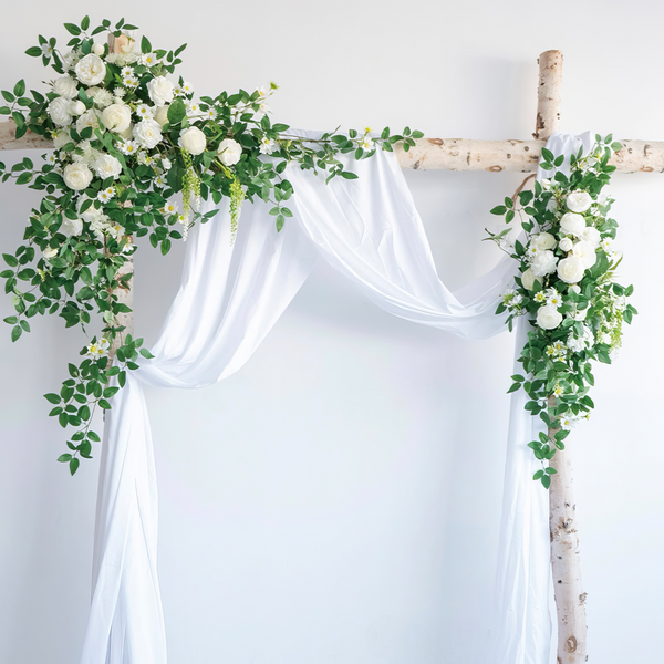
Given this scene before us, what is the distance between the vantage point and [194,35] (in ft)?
6.27

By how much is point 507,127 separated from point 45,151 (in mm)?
1509

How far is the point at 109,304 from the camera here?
63.4 inches

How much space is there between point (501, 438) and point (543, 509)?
0.31 m

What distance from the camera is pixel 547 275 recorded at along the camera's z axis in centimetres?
168

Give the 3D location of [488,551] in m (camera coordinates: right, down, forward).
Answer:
(0.53, 0.74, 1.99)

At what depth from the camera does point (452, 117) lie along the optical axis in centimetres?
197

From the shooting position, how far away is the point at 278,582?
1.95 metres

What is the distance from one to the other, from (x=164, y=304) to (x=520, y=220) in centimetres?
122

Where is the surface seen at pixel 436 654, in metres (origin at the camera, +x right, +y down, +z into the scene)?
(0.35, 1.08, 1.97)

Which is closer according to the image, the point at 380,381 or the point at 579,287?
the point at 579,287

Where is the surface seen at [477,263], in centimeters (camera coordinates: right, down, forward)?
(49, -23, 199)

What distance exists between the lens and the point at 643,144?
181 cm

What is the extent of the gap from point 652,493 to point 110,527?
1.77 m

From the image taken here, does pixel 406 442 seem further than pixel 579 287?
Yes

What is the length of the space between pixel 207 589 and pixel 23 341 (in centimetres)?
101

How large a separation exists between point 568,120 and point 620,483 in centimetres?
126

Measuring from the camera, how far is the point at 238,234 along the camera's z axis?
1.76 meters

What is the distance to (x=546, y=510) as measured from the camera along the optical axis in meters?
1.75

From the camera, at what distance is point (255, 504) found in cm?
195
